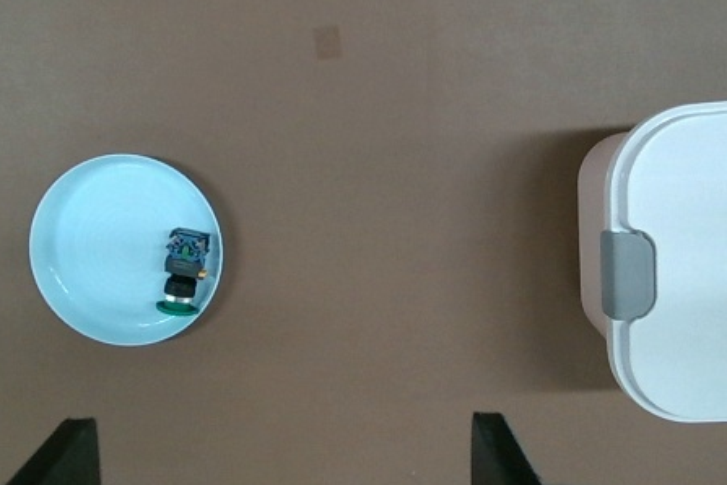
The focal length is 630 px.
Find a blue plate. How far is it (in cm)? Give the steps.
Position in the image: (96, 261)
Opposite edges: (30, 250), (222, 250)
Size in the image = 222 - 30 = 192 px
Actual size ~ 18.4 cm
Depth = focal length * actual size / size in the image = 630 * 18.4 / 192 = 60.4 cm
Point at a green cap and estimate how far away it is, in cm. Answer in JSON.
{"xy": [184, 270], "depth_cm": 58.4}
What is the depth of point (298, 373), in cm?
62.3
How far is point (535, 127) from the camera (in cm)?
59.4
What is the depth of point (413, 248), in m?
0.608
